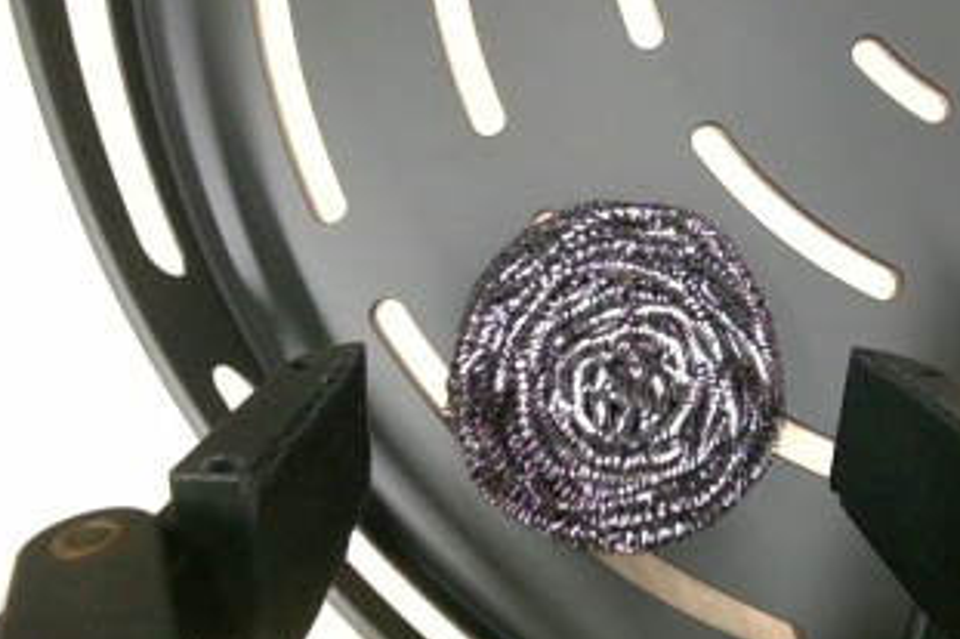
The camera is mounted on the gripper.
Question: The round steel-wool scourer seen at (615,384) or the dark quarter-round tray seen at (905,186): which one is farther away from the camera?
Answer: the dark quarter-round tray

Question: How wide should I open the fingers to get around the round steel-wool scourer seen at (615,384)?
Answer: 2.2 in

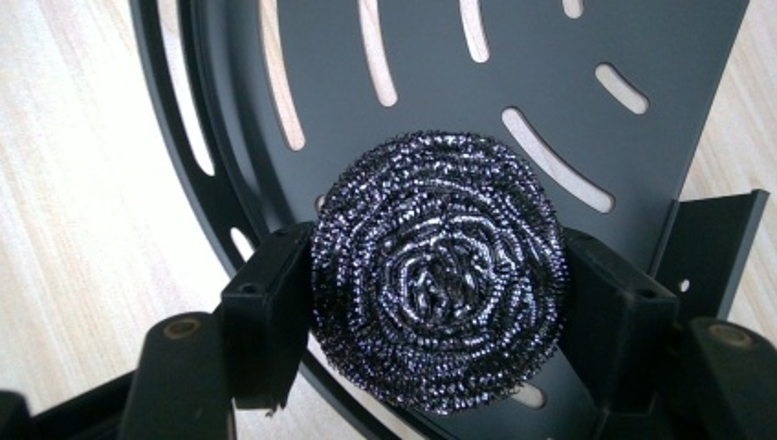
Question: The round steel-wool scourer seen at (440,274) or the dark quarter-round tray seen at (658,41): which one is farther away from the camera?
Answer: the dark quarter-round tray

